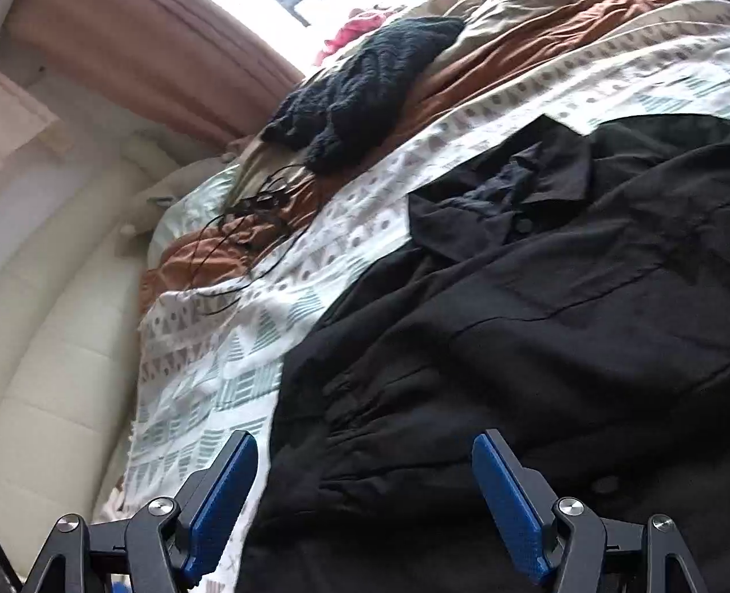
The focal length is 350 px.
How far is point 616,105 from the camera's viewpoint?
0.27 metres

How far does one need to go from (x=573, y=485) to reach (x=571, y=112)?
1.267 feet

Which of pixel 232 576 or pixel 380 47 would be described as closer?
pixel 232 576

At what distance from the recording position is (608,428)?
0.12 meters

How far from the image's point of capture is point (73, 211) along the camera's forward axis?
941mm

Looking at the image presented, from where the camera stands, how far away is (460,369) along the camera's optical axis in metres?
0.19

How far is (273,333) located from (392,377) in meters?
0.26

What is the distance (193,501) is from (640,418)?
164 millimetres

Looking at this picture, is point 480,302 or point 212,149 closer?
point 480,302

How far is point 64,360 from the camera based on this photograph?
0.71m

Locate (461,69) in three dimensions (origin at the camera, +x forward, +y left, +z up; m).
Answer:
(0.531, -0.172, 0.418)

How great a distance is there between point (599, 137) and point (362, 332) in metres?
0.27

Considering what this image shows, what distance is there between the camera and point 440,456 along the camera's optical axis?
0.16 meters

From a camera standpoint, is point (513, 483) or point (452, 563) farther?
point (452, 563)

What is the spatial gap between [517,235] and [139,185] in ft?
4.94

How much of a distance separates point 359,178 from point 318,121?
1.125 ft

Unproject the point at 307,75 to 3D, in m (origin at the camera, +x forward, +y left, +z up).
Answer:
(1.142, 0.211, 0.847)

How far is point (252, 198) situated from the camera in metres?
0.76

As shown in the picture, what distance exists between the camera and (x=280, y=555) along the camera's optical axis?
19.8 centimetres

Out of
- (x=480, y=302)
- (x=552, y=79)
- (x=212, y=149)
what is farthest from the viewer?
(x=212, y=149)

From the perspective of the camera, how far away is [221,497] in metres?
0.08

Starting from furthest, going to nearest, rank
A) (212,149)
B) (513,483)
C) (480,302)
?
(212,149) → (480,302) → (513,483)

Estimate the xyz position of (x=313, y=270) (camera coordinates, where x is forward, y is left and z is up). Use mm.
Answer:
(489, 71, 37)
